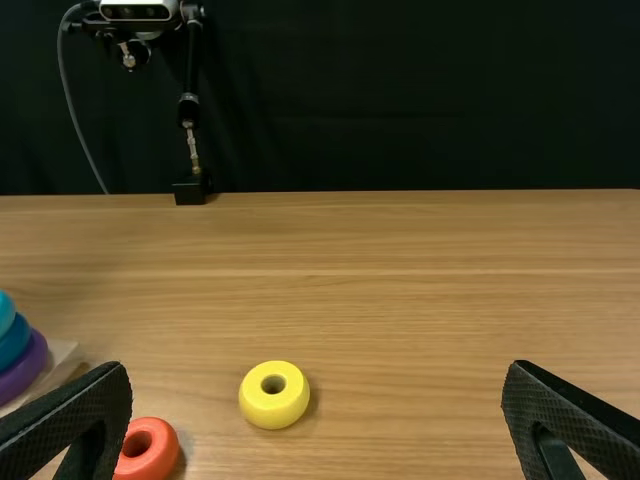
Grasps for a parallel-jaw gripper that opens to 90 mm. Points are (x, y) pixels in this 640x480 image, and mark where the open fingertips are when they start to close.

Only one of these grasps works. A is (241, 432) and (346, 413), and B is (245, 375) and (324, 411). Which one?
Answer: B

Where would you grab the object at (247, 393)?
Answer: [[224, 411], [324, 393]]

